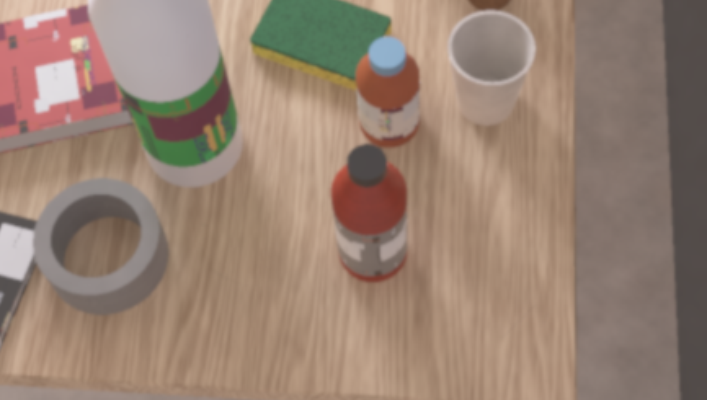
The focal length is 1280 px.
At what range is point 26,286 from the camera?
1.11 m

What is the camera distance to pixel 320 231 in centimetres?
111.6

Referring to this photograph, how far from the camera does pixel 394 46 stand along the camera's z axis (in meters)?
1.05

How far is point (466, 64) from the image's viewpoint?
1.14 m

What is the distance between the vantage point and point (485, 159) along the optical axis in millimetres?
1139

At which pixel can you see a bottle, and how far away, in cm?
(371,214), 97.9 cm

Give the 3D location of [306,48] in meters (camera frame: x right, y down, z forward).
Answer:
(-0.043, -0.139, 1.166)

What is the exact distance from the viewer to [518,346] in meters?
1.06

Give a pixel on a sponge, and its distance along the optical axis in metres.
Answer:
[317, 33], 1.173 metres

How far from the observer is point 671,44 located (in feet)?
6.48

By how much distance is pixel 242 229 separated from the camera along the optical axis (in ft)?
3.67
